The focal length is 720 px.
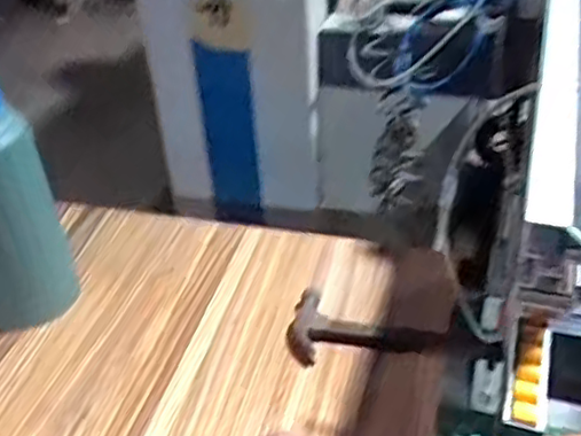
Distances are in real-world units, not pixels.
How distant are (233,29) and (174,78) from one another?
0.186 m

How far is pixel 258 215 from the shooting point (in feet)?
5.346

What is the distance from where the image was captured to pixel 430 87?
4.459 feet

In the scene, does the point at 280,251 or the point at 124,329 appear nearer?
the point at 124,329

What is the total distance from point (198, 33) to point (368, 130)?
1.274 feet

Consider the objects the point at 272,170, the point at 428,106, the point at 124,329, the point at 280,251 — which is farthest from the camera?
the point at 272,170

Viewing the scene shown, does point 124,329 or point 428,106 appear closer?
point 124,329

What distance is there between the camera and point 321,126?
1.474 metres

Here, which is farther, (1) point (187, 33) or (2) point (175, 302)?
(1) point (187, 33)

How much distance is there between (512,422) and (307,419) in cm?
27.7

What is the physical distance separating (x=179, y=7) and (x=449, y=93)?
0.535m

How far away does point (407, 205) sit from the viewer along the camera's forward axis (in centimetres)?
154.2

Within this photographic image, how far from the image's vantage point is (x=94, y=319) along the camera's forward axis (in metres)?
1.067

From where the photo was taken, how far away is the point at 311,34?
130.3 cm

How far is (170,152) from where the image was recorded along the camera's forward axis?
1629 mm

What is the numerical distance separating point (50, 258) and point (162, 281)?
0.188 m

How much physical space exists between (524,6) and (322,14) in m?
0.400

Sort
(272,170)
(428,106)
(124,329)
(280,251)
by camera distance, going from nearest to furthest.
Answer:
(124,329) → (280,251) → (428,106) → (272,170)

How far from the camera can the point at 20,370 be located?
38.84 inches

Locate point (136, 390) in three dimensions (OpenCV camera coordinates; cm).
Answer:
(-21.2, 23.9, 97.6)

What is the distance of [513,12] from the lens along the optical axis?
1.040 meters

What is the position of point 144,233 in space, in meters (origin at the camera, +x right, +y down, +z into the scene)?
(-0.253, 0.027, 1.231)

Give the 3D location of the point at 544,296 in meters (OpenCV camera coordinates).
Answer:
(0.217, 0.067, 0.622)
